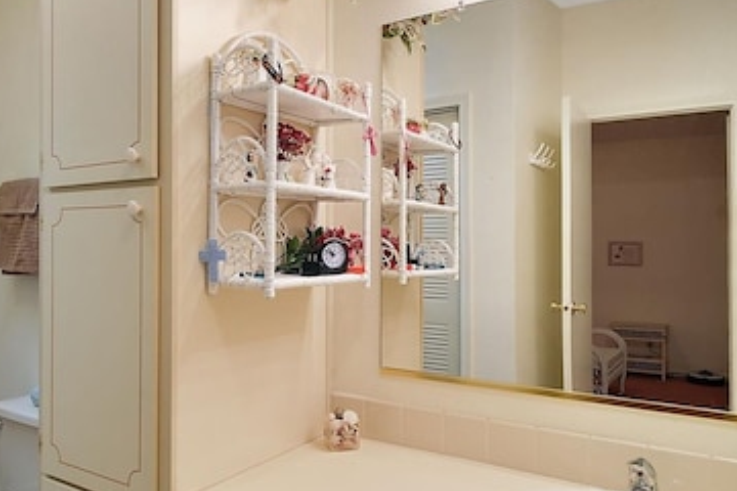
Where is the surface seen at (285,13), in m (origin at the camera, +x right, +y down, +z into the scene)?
(-0.22, -0.59, 1.46)

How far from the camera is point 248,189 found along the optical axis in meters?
1.20

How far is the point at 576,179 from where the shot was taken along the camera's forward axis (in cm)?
138

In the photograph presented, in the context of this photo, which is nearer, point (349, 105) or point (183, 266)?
point (183, 266)

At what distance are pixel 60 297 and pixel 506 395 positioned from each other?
110cm

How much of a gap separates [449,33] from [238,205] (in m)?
0.71

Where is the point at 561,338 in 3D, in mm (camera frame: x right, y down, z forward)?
(435, 215, 1392)

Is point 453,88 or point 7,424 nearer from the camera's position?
point 453,88

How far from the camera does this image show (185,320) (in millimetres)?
1158

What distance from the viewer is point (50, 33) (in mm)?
1325

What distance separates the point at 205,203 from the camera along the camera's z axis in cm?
122

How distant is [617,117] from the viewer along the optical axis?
1.36 meters

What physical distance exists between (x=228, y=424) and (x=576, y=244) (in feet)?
2.93

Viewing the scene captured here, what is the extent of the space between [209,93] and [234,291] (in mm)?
446

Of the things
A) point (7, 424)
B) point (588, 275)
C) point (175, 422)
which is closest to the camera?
point (175, 422)

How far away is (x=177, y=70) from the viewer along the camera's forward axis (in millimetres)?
1137

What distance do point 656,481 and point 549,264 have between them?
48cm

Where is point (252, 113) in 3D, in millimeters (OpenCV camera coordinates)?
(-280, -314, 1341)

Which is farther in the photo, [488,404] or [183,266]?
[488,404]

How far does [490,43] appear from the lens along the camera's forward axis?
1.48 m

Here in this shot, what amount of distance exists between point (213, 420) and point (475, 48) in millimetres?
1104

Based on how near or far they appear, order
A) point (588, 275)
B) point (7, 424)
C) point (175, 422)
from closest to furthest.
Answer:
point (175, 422), point (588, 275), point (7, 424)

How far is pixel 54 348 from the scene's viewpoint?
4.31 ft
